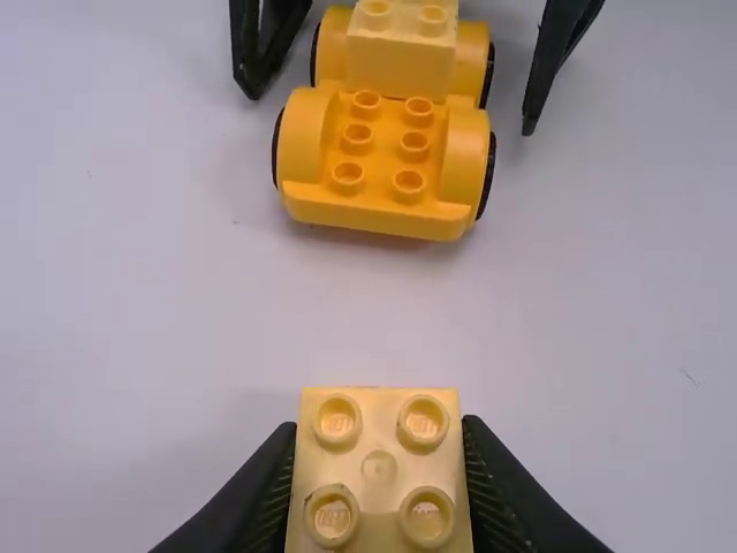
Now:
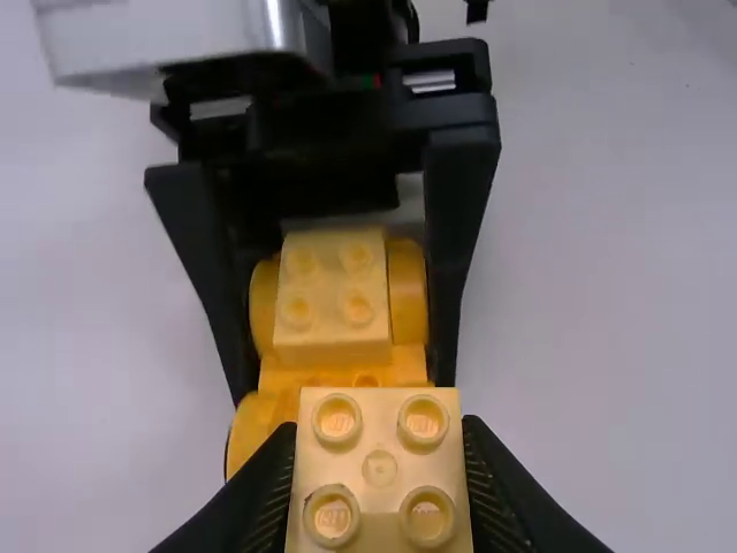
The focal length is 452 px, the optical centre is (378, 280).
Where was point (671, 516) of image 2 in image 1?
[664, 322]
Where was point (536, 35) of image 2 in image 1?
out of view
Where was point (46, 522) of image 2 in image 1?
[60, 184]
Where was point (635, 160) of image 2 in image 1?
[706, 60]
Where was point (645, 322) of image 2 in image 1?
[680, 177]
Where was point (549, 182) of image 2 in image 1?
[613, 58]
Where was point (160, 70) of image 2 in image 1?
moved
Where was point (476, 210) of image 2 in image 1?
moved
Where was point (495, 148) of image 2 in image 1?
moved
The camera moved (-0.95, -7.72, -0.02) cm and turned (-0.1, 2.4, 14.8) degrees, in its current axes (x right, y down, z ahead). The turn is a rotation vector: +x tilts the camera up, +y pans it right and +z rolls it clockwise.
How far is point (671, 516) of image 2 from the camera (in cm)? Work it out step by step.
Same point in image 1: (664, 322)
Lens distortion: small
Corrected for the turn = (664, 322) rotated by (0.1, -2.4, -14.8) degrees = (639, 250)
Shift in y = 250 - 516 = -266 px
Pixels from centre = 250 - 280 = -30 px
Depth = (focal length * move down - pixels from centre * move ahead) / shift = (452 * (-7.72) - (-30) * (-0.02)) / (-266) = (-3489.44 - 0.6) / (-266) = -3490.04 / (-266) = 13.1 cm
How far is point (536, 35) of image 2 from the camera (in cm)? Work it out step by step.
Same point in image 1: out of view, so can't triangulate
Estimated depth: about 26.3 cm
